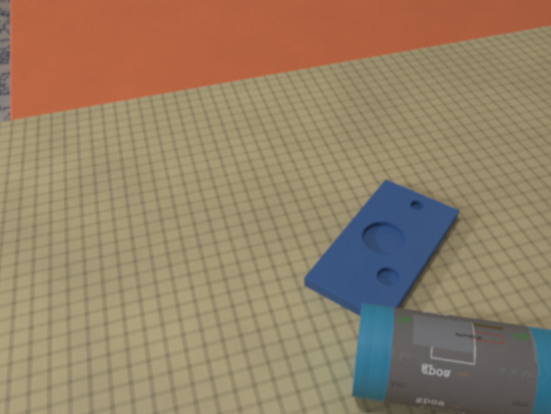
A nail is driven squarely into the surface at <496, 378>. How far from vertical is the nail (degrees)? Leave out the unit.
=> 40
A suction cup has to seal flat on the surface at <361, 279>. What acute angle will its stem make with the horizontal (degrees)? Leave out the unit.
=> 90
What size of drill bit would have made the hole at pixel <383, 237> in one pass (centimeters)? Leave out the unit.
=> 3
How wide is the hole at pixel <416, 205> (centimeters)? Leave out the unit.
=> 1
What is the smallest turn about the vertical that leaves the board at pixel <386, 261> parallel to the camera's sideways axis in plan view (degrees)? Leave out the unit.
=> 54
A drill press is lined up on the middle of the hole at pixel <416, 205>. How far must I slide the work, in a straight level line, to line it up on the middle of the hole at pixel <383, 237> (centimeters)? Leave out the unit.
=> 4
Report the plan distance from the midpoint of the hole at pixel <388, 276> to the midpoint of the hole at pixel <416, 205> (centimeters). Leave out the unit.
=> 6
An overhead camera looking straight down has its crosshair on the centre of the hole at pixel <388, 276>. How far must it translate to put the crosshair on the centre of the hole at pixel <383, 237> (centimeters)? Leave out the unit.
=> 3
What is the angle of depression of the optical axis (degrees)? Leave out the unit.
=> 46
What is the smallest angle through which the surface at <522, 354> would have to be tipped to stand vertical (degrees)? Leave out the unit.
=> 82
